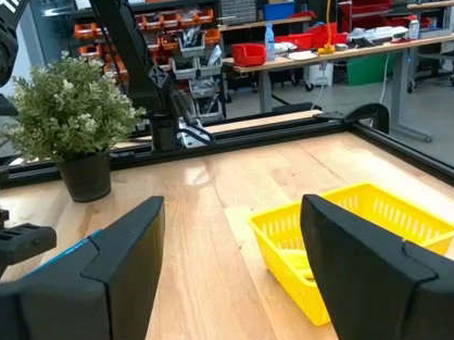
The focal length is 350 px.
**Question:** If this photo were flipped horizontally, would the plant appear on the right or left side of the gripper?
A. left
B. right
**Answer:** B. right

**Question:** If the image gets a direction arrow showing which way the plant must move to reach the gripper, does it point right or left?
A. right
B. left
**Answer:** A. right

